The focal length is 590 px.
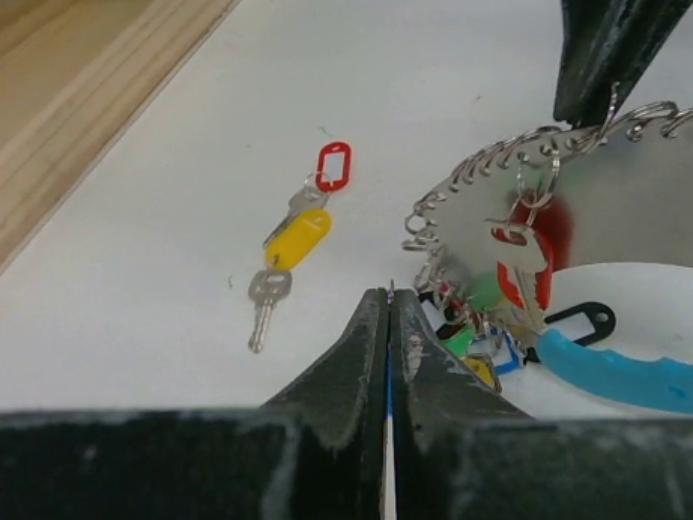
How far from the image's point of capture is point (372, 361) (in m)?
0.097

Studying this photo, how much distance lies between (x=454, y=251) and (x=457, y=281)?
0.055 ft

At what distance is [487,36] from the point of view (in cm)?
45.0

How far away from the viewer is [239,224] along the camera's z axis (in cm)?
38.5

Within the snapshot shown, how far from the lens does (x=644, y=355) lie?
0.258 meters

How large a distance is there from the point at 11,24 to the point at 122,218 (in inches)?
14.15

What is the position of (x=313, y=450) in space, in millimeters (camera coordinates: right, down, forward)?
(-2, 12, 39)

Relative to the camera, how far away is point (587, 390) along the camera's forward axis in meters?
0.250

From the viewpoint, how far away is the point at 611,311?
0.894ft

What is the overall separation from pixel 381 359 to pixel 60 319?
0.327 m

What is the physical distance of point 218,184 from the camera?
418mm

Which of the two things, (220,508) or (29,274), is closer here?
(220,508)

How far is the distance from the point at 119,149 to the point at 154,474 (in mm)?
485

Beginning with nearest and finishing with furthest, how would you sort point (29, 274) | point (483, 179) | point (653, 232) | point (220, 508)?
point (220, 508)
point (653, 232)
point (483, 179)
point (29, 274)

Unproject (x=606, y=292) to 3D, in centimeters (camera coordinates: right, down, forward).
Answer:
(13.0, 1.6, 28.3)

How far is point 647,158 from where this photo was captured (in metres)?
0.153

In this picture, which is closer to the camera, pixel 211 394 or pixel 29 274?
pixel 211 394

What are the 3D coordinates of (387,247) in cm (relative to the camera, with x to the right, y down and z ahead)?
(2.4, -0.8, 34.0)

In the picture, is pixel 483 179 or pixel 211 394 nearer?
pixel 483 179

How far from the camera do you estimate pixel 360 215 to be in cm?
36.2

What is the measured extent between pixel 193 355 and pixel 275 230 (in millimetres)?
91

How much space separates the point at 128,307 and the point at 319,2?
0.353m

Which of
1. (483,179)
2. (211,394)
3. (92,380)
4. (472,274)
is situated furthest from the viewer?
(92,380)
